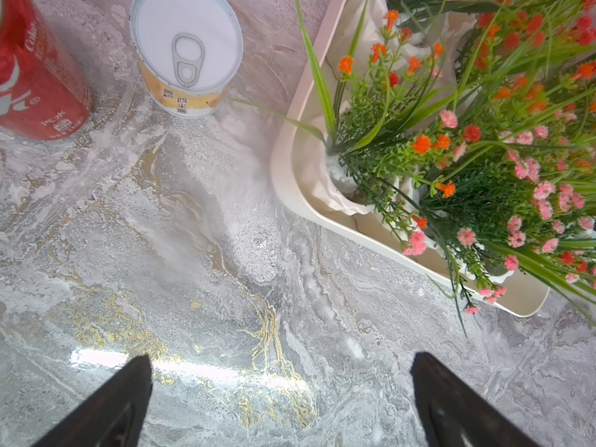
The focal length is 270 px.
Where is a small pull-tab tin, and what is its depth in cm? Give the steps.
Position in the image: (188, 50)
Edges: (173, 59), (203, 59)
Apparent size = 203 - 173 = 30 px
Physical size: about 2.0 cm
Depth = focal length * physical size / apparent size = 270 * 2.0 / 30 = 18.0 cm
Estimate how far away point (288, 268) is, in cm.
28.4
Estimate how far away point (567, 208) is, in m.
0.184
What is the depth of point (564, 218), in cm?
20.3
